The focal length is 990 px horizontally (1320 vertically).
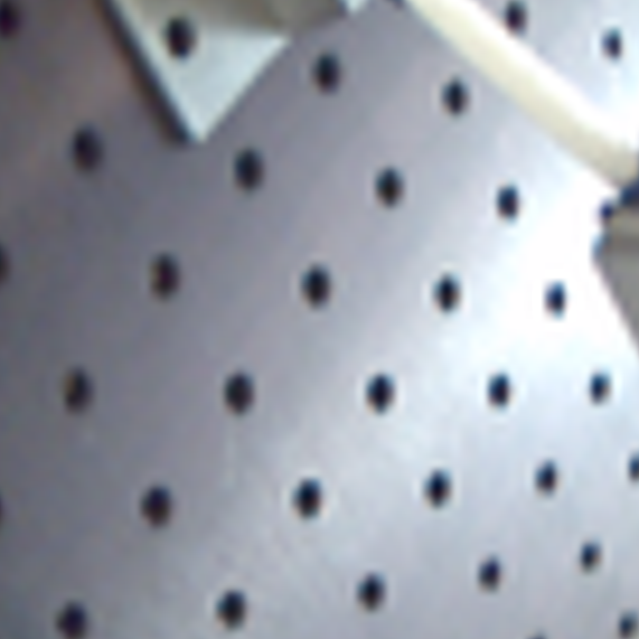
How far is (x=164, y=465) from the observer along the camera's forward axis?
0.196 m

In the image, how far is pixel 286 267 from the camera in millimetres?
207

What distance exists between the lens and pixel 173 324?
195 millimetres

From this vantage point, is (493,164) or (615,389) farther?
(615,389)

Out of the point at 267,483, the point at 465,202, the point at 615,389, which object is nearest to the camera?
the point at 267,483

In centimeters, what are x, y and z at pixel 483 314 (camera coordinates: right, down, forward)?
(3.9, -0.1, 23.4)

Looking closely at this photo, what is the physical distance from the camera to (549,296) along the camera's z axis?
25.0 centimetres

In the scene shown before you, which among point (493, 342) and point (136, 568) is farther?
point (493, 342)

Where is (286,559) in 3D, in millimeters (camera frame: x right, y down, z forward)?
(-7, 39, 211)

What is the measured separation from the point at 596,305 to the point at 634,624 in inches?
2.89

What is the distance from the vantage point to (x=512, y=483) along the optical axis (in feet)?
0.789

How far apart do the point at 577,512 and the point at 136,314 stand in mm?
126

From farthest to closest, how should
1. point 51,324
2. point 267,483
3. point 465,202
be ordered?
point 465,202 → point 267,483 → point 51,324

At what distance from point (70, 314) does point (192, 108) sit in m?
0.038

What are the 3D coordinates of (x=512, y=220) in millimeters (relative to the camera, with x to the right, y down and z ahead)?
(47, -18, 237)

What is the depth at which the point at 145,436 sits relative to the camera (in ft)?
0.636

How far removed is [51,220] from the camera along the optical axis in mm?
182

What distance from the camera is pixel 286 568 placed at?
211 millimetres

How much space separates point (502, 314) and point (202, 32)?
0.300 ft

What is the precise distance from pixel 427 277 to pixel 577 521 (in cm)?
7.0

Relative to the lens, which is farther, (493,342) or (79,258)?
(493,342)

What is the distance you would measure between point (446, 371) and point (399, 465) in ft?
0.066

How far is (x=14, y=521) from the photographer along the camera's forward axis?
7.14 inches
